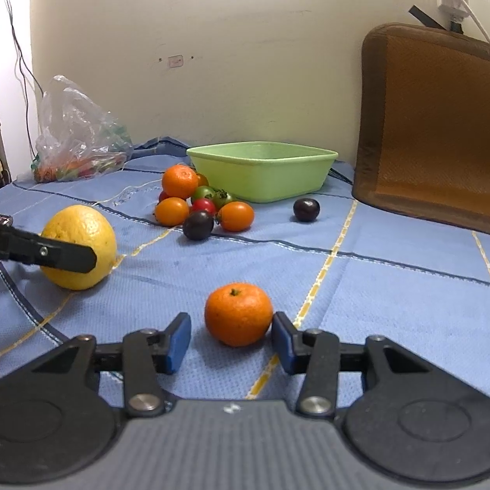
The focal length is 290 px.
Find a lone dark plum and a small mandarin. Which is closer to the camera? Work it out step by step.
Lone dark plum: at (307, 209), depth ≈ 27.5 cm
Small mandarin: at (237, 313), depth ≈ 12.4 cm
Compare the depths: 12.4 < 27.5
Closer to the camera: small mandarin
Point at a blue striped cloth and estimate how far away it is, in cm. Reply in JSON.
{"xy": [412, 312], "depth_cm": 16.1}
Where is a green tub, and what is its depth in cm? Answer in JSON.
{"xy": [264, 183], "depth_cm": 31.0}
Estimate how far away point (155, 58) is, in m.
0.46
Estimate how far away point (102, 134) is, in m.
0.51
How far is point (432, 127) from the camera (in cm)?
29.9
